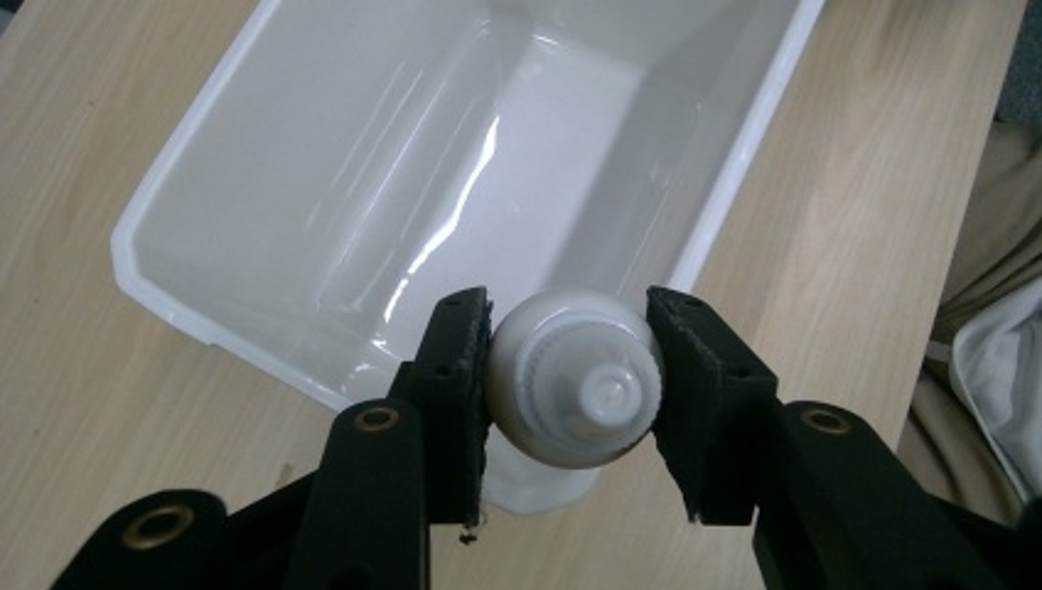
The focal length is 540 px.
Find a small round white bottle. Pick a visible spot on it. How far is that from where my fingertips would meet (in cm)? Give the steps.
Where the fingertips would meet: at (566, 330), depth ≈ 11.4 cm
Small round white bottle: at (571, 377), depth ≈ 8.1 cm
Ahead = object depth − fingertip depth = 8.1 − 11.4 = -3.3 cm
Right of the fingertips ≈ -0.2 cm
Down from the fingertips ≈ 0.5 cm
Straight-line distance = √(ahead² + right² + down²) = √((-3.3)² + (-0.2)² + 0.5²) = 3.3 cm
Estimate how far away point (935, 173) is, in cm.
29.6
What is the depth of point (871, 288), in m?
0.286
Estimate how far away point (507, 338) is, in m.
0.091
